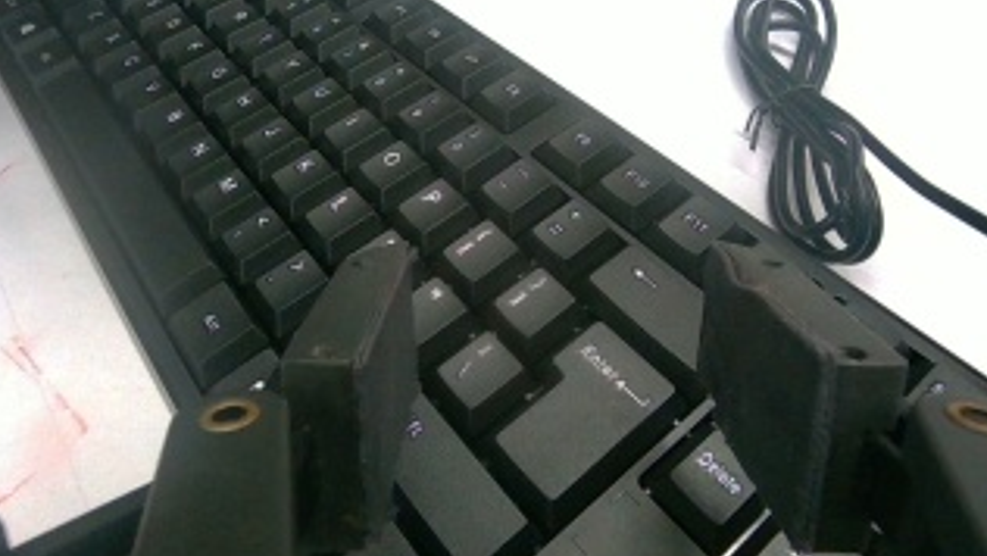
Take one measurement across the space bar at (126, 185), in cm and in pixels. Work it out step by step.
Real span ≈ 1.6 cm
Endpoints: (97, 204), (150, 172)
Apparent span = √((150 − 97)² + (204 − 172)²) = 62 px
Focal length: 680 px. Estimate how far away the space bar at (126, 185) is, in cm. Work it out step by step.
Depth = focal length × real span ÷ apparent span = 680 × 1.6 ÷ 62 = 17.5 cm
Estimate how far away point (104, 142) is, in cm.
19.8
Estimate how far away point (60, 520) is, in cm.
14.7
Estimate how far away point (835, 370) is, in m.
0.069
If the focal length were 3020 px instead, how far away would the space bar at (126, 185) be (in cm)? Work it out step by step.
Depth = focal length × real span ÷ apparent span = 3020 × 1.6 ÷ 62 = 77.9 cm
